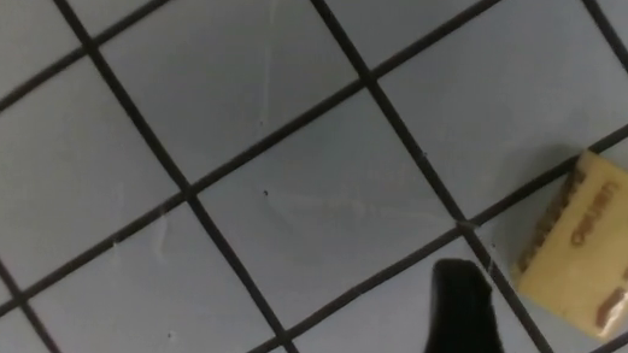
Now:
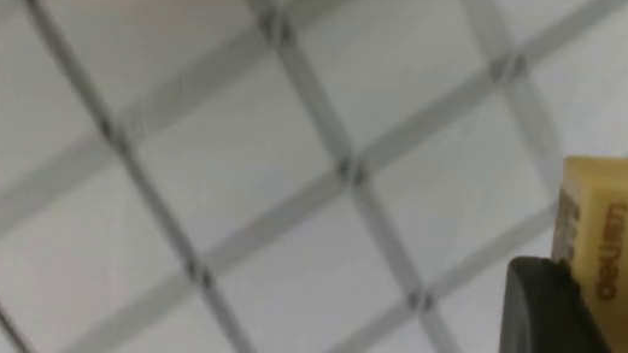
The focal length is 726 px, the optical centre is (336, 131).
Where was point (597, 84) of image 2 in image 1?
out of view
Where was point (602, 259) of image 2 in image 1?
moved
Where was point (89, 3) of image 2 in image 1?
out of view
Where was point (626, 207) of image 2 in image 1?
moved
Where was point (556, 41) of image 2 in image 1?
out of view
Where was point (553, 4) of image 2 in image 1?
out of view
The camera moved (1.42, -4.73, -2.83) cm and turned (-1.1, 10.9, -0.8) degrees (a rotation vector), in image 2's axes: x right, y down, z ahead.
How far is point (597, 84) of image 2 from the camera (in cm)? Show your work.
In image 1: out of view, so can't triangulate
Depth by eye: about 21.1 cm
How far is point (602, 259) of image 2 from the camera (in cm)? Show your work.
In image 1: it moved, so can't triangulate
Depth by eye: about 10.3 cm
